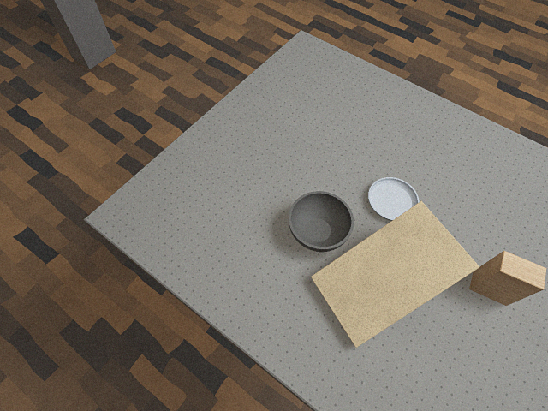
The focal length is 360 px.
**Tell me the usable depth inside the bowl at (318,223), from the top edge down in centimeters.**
3.6cm

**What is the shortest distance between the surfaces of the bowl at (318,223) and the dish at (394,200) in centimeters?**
4.8cm

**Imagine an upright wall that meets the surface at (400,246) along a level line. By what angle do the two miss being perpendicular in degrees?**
23°

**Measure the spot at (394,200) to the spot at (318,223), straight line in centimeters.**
12.7cm

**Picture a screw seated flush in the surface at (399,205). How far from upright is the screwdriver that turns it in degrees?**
0°

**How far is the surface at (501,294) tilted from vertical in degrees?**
0°

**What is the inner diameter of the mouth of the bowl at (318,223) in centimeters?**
8.3cm

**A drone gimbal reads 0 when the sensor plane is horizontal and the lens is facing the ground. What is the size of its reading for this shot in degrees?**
30°

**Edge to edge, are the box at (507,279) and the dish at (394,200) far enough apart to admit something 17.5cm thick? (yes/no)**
no

